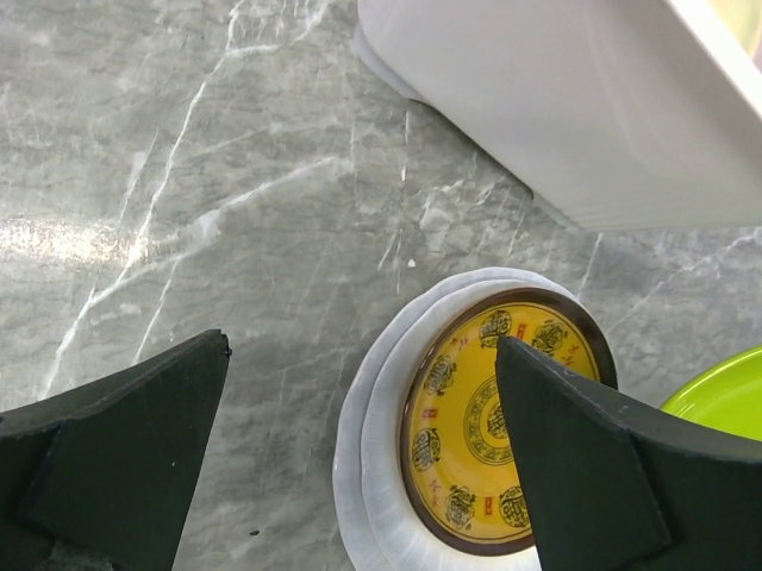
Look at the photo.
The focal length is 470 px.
Could you work out how far sideways the hand must move to line up with the yellow plate at x=456, y=457? (Unit: millimetres) Format: JSON Count right as positive.

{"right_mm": 49}

How far must I push the gripper forward so the fingertips line up with the yellow plate at x=456, y=457? (Unit: millimetres) Format: JSON

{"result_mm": 11}

